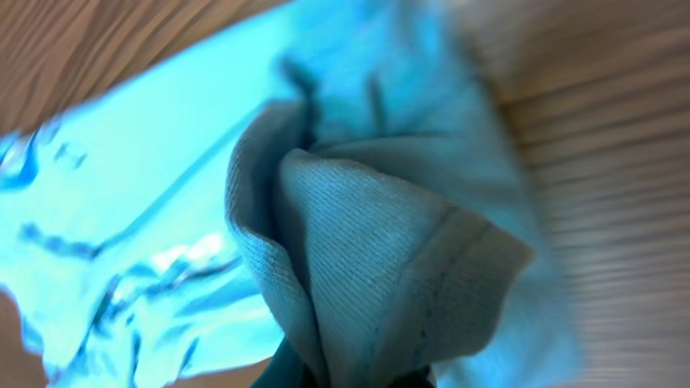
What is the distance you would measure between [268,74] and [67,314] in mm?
296

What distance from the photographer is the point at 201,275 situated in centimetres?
21.8

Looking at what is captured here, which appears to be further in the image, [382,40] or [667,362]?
[667,362]

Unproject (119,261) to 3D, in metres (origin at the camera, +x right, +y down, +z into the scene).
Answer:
(-0.158, 0.049, 0.245)

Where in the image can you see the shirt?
[376, 237]

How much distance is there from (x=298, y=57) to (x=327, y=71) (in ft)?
0.046

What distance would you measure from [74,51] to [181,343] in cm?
20.0

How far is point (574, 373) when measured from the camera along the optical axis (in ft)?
0.565

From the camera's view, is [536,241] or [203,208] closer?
[536,241]

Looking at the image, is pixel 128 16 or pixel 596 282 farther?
pixel 128 16

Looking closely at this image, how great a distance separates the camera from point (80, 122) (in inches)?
8.32

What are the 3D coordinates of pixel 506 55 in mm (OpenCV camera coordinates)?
(58, -48, 123)

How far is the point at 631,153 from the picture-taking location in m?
0.123

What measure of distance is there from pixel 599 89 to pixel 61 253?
34.9 cm

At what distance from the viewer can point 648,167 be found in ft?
0.404

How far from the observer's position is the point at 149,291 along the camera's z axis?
244 mm

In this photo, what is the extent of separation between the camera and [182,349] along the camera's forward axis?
10.07 inches

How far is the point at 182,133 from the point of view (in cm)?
18.7
